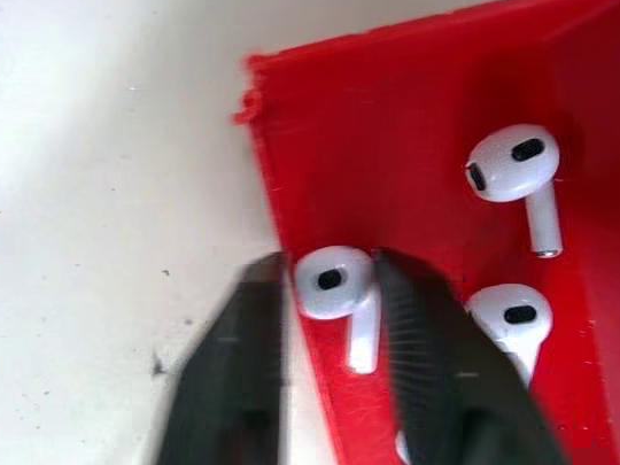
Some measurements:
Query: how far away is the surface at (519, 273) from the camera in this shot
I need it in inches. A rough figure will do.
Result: Roughly 4 in.
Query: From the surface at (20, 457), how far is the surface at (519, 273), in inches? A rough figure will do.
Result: Roughly 5 in.
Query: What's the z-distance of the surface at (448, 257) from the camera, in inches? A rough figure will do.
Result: Roughly 4 in.
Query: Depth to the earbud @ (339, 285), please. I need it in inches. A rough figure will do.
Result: Roughly 4 in.
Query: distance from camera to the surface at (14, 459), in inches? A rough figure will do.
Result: Roughly 5 in.
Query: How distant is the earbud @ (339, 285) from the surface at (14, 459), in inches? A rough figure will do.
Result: Roughly 4 in.
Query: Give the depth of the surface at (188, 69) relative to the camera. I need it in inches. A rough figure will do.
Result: Roughly 4 in.
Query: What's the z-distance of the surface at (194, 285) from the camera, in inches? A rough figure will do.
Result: Roughly 4 in.
